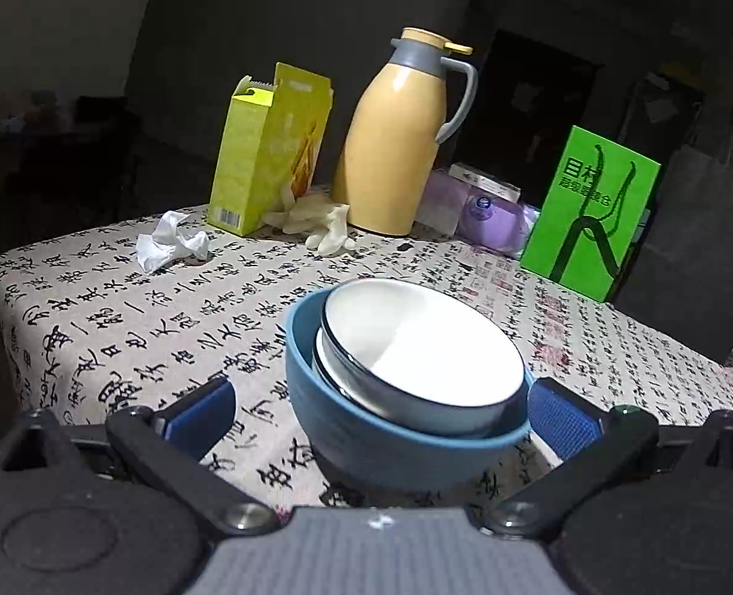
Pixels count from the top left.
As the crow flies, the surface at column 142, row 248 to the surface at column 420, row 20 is 111.1 in.
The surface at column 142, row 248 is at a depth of 15.5 in.
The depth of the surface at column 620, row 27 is 110.6 in.
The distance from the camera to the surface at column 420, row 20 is 100.6 in.
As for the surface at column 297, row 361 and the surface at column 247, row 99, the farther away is the surface at column 247, row 99.
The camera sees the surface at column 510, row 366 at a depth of 9.8 in.
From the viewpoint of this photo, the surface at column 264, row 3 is 106.0 in away.
